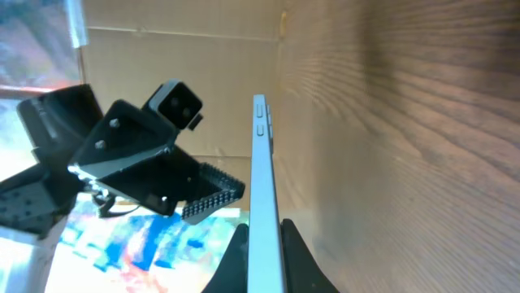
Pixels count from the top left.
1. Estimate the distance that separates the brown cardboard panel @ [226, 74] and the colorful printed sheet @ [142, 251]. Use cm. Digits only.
73
